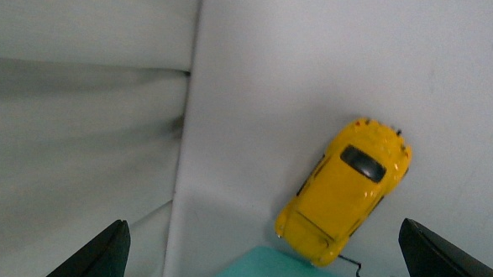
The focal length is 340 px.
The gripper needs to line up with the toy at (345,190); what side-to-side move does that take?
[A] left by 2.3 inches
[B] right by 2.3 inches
B
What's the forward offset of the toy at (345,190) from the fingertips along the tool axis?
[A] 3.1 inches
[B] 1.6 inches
A
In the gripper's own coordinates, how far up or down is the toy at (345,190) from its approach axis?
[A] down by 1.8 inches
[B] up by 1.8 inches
A
